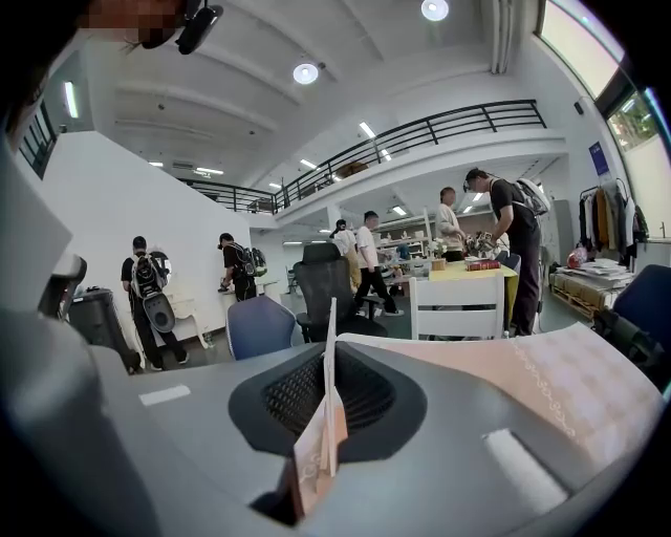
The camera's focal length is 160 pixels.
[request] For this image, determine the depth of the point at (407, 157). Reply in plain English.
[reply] About 2.51 m from the camera.
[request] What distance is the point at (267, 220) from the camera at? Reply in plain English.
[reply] 4.88 m or so.
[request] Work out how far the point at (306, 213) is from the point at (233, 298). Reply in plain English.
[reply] 2.97 m
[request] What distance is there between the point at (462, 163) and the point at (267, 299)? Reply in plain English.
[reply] That's roughly 3.54 m.
